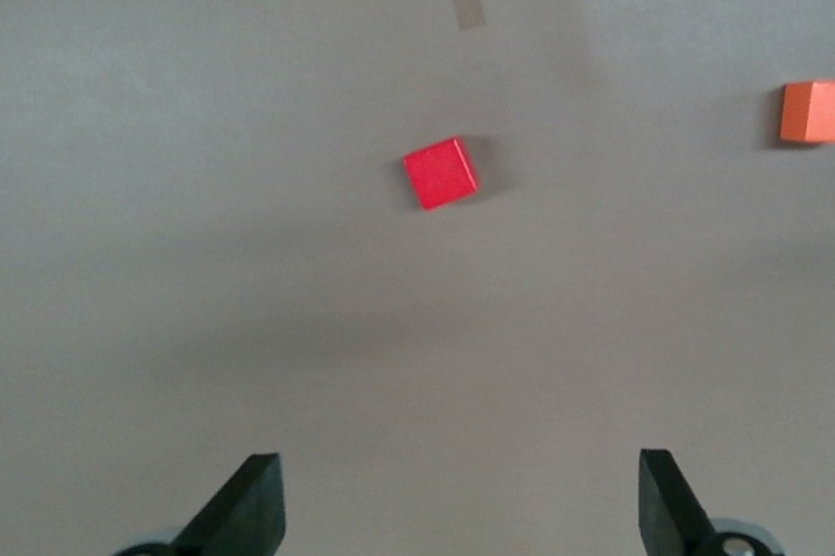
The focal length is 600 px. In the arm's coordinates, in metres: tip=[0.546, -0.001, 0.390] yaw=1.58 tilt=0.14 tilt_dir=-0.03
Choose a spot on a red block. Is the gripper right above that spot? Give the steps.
Red block: at (440, 170)
Where the gripper would land: (493, 206)
Offset right in the picture ≈ -0.042 m
Offset up in the picture ≈ 0.039 m
Picture right, in the arm's axes = (cos(yaw), sin(yaw)) = (cos(1.58), sin(1.58)) = (-0.009, 1.000)
Picture up, in the arm's axes = (-sin(yaw), cos(yaw)) = (-1.000, -0.009)
Move = offset right × picture right + offset up × picture up = -0.042 × (-0.009, 1.000) + 0.039 × (-1.000, -0.009) = (-0.039, -0.042) m
Goal = tip + move = (0.546, -0.001) + (-0.039, -0.042) = (0.507, -0.043) m
Length of the move = √((-0.039)² + (-0.042)²) = 0.057 m
Lined up (within 0.02 m)? 0.057 ≥ 0.02, so no
